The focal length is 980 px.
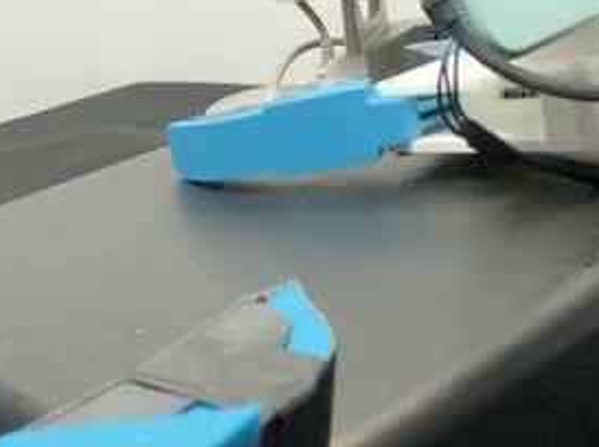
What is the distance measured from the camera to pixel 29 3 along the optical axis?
117.2 cm

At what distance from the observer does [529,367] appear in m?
0.207

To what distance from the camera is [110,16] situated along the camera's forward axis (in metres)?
1.253

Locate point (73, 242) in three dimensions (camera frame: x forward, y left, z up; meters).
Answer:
(0.327, 0.077, -0.006)

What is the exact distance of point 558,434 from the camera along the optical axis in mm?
211

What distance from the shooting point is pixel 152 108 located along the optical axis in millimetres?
1087

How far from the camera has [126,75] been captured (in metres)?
1.275

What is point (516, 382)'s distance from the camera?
20.2 centimetres

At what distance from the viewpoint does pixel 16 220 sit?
1.195 feet

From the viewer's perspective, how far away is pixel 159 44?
1223 mm
